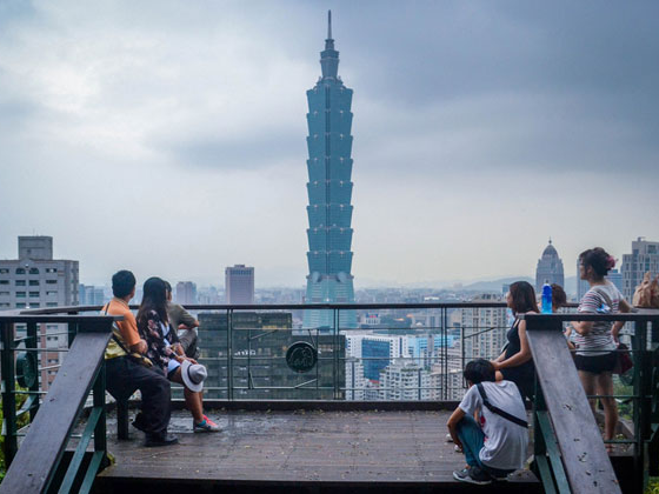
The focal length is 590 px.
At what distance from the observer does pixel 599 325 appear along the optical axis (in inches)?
172

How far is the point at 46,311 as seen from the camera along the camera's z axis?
428 cm

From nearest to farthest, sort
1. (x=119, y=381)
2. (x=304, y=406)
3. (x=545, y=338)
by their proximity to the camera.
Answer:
(x=545, y=338) < (x=119, y=381) < (x=304, y=406)

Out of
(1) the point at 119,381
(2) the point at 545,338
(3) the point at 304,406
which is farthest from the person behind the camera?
(3) the point at 304,406

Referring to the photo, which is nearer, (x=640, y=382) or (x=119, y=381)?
(x=640, y=382)

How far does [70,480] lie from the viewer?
3.30 m

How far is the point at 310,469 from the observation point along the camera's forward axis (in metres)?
4.21

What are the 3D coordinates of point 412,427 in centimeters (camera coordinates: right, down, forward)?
(76, 166, 547)

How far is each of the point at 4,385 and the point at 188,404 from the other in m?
1.70

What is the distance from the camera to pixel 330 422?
18.7 feet

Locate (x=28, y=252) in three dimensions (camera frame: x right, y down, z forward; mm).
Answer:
(-34125, 612, 67104)

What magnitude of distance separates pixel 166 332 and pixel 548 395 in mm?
3261

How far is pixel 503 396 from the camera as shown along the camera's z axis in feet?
12.7

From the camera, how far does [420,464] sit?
4349mm

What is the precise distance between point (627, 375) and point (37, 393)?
423 centimetres

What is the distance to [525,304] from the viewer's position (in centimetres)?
468

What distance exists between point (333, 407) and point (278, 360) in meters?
1.15

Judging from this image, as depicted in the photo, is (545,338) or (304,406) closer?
(545,338)

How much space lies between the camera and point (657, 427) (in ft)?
13.3

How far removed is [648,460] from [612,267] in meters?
1.36

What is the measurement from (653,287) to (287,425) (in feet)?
11.0

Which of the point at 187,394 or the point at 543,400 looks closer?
the point at 543,400

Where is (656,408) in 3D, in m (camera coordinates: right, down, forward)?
(2.25, 1.12, 4.11)
